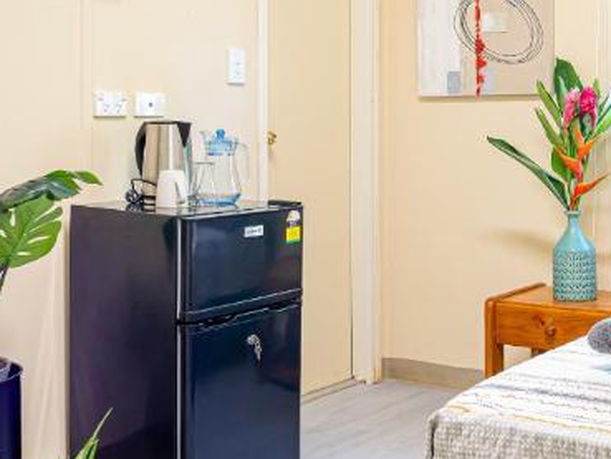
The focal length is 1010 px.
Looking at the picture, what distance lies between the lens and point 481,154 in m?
4.39

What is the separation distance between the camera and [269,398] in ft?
10.9

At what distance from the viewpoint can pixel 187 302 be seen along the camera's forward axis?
3061mm

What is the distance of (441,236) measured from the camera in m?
4.55

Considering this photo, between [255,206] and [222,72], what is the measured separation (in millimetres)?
746

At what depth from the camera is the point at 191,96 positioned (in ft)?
12.5

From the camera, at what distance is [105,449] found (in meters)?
3.34

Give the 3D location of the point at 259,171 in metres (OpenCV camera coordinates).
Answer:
(-0.18, -0.24, 4.13)

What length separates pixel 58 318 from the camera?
3435mm

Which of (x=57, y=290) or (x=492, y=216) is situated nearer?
(x=57, y=290)

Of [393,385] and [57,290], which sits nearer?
[57,290]

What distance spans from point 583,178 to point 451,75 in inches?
31.4

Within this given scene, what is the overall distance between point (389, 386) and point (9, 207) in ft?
7.65

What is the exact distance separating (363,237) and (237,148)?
1.27m

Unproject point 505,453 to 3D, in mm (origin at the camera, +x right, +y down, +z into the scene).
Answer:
(379, 420, 1896)

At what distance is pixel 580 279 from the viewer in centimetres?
375

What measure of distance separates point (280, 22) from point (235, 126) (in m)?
0.56

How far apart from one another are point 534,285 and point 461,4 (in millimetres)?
1287

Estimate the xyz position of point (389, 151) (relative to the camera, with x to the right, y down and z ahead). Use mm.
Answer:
(398, -364, 4688)

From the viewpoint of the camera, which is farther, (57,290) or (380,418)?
(380,418)

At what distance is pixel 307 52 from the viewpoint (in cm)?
439
